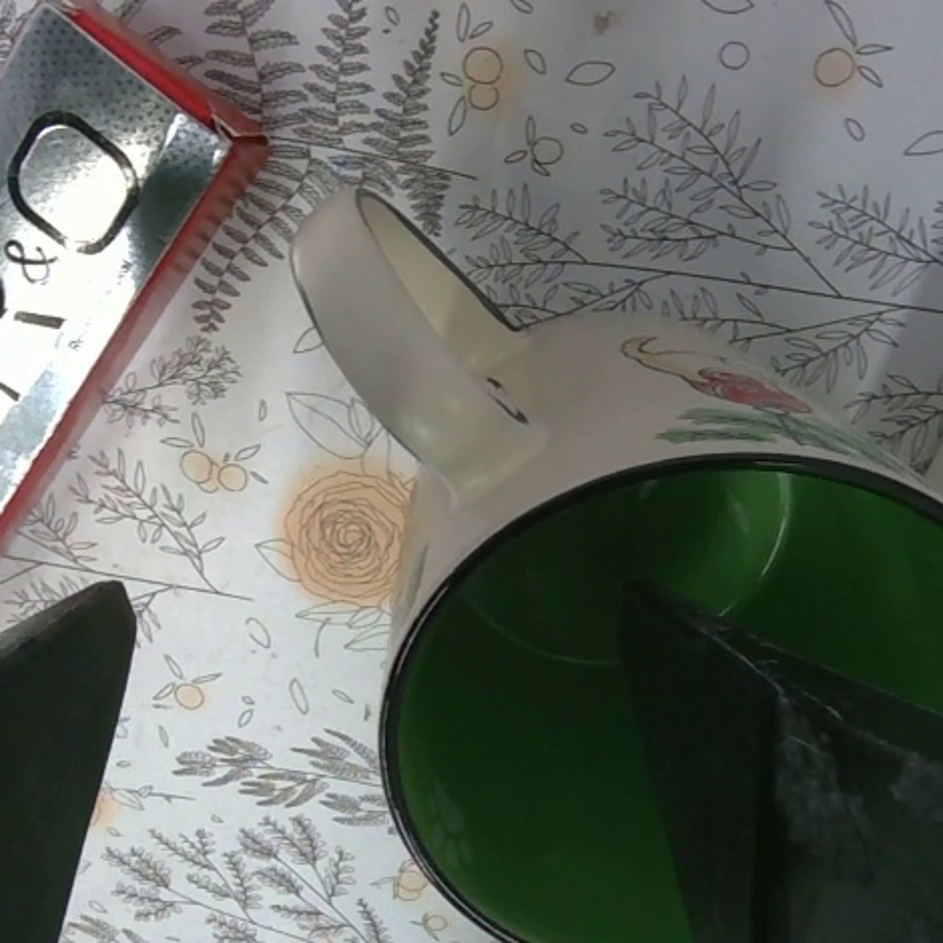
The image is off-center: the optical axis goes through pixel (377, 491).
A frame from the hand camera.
(1) hey, could you tell me where the handle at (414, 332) is compared to the gripper's fingertips? i'd like x, y, z in cm, with the camera's axes being x right, y down, z forward.
Solution: 0.6, -4.3, -1.7
(2) In cm, what are the coordinates of the mug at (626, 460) in a camera-aligned frame (x right, y down, z forward) whose origin is the gripper's fingertip point?
Solution: 3.5, -2.2, -3.1
